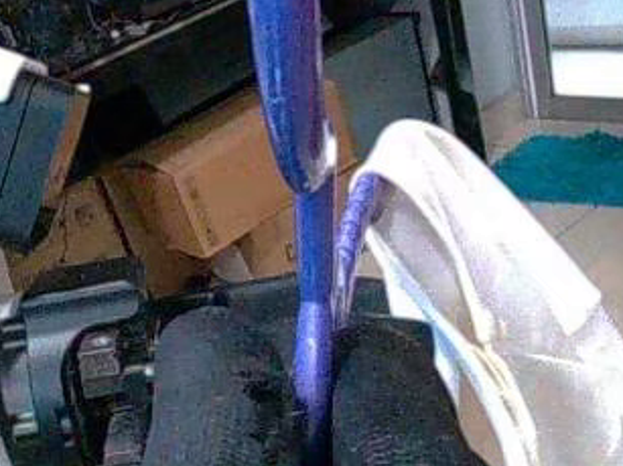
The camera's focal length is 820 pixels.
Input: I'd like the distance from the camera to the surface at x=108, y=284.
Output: 0.212 metres
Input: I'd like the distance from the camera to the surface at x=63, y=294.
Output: 0.209 metres
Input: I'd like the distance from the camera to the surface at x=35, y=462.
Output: 0.205 metres
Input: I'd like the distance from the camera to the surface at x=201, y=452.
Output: 0.066 metres
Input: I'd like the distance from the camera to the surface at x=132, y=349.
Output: 0.206 metres
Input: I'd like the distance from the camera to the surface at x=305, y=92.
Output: 0.062 metres
